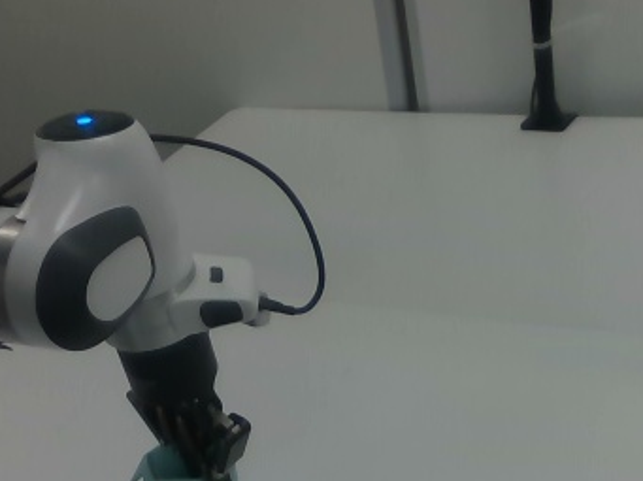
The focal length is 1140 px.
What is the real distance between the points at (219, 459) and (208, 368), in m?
0.083
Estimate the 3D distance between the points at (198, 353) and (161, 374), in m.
0.035
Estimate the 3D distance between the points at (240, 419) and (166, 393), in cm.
6.5
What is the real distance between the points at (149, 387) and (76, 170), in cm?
20.4
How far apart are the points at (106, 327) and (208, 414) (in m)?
0.175
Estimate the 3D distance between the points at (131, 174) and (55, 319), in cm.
12.2
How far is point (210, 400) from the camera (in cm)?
94.8
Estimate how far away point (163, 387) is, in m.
0.918
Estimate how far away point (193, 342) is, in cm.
91.1
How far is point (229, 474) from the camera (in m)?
1.011
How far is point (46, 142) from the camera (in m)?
0.794
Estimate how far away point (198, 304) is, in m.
0.877
